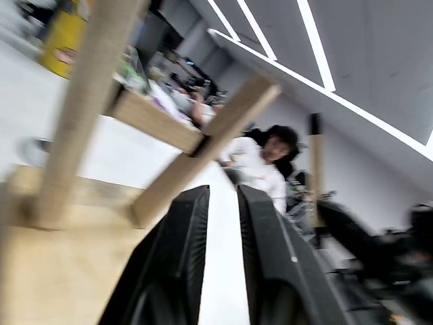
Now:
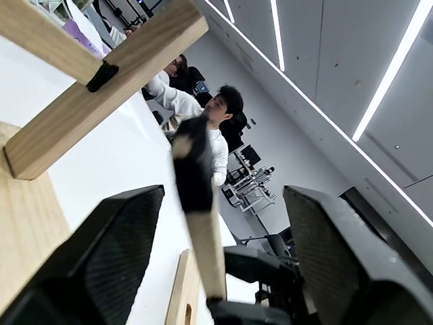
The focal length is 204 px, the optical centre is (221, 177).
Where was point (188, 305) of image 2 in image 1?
out of view
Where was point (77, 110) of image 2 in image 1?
[183, 172]
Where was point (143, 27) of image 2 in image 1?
[226, 102]
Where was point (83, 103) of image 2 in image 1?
[187, 166]
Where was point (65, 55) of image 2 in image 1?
[180, 136]
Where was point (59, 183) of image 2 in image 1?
hidden
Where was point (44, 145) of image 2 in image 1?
[160, 201]
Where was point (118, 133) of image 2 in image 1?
hidden
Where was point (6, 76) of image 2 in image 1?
[118, 147]
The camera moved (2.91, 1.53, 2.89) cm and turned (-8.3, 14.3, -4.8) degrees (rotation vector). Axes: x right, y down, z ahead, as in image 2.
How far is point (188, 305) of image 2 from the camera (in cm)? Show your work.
Match in image 1: out of view, so can't triangulate
Depth: about 26.0 cm
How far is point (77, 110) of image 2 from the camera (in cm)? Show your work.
Match in image 1: (183, 172)
Lens distortion: small
With the camera's turn undone = (183, 172) rotated by (8.3, -14.3, 4.8) degrees = (127, 135)
Disparity in x = 127 - 77 = 50 px
Pixels from centre = 127 - 221 = -94 px
Depth = (focal length * move right - pixels from centre * move ahead) / disparity = (204 * 2.91 - (-94) * 2.89) / 50 = (593.64 - (-271.66)) / 50 = 865.3 / 50 = 17.3 cm
